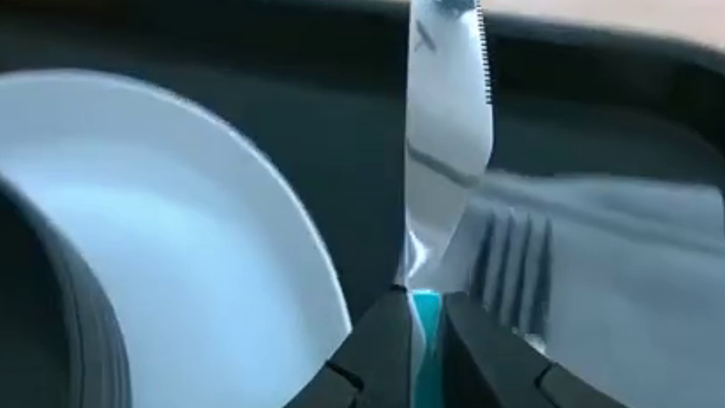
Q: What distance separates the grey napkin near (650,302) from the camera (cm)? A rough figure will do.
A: 19
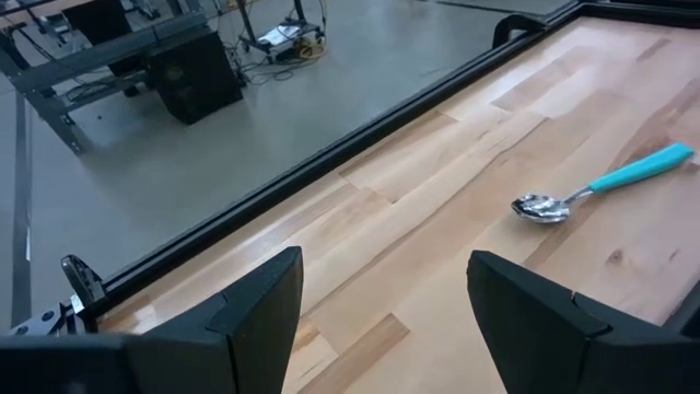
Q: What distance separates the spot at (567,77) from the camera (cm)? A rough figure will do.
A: 49
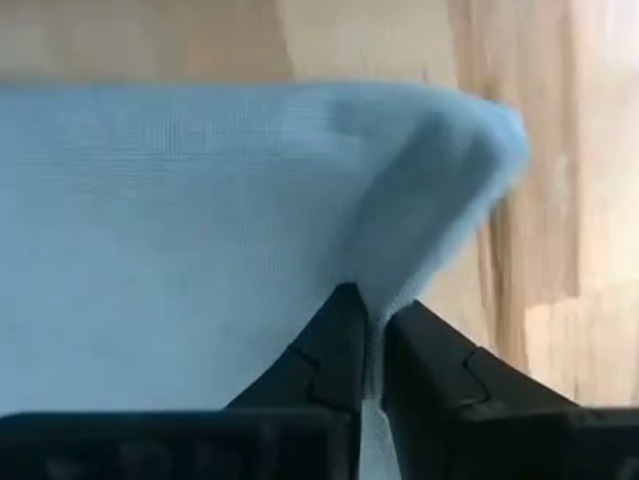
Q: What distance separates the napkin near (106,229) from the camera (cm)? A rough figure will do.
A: 11
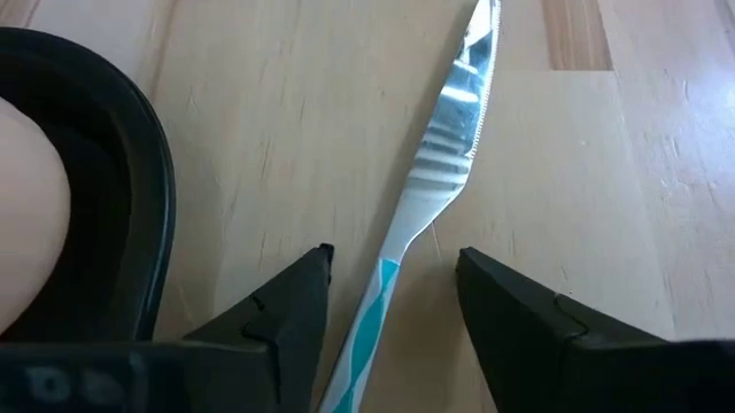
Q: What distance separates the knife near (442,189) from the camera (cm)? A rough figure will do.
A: 10
